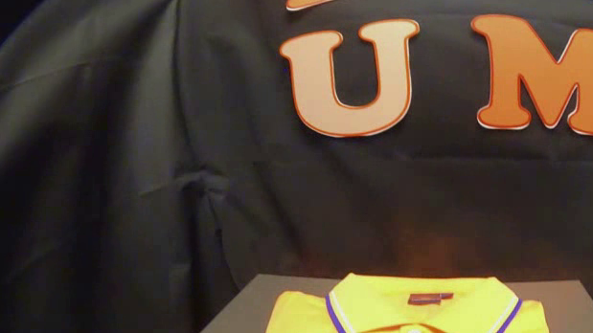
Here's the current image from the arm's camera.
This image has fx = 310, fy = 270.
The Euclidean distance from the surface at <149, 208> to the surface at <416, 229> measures 692mm.
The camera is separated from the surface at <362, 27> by 692mm.
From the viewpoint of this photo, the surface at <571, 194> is 522mm away.
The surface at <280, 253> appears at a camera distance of 887mm.
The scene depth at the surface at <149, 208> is 767mm.
